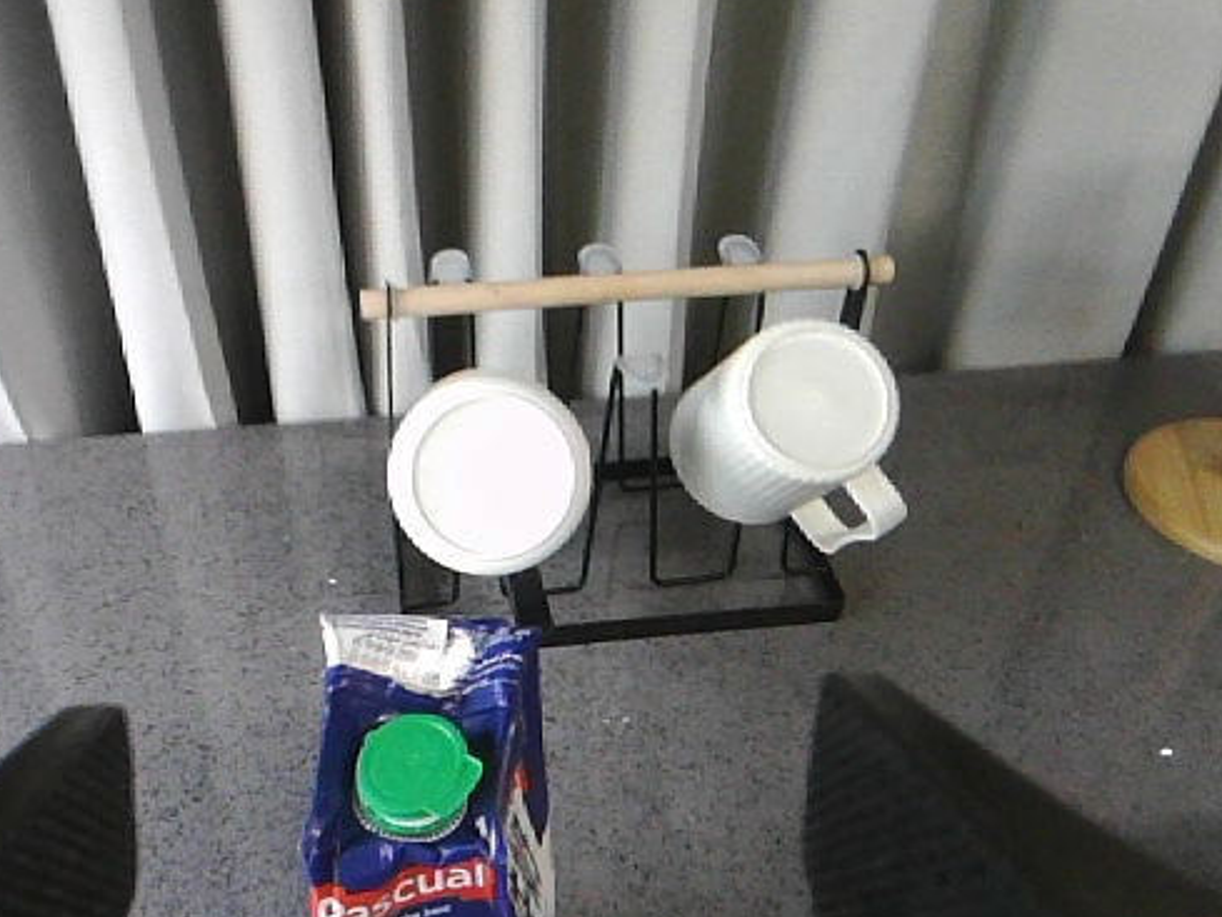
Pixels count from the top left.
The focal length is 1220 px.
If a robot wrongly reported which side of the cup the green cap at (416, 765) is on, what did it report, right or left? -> right
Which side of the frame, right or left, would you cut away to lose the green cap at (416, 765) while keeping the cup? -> left
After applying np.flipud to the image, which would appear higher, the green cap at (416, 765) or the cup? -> the green cap
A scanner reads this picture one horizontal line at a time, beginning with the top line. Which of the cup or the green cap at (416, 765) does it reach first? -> the cup
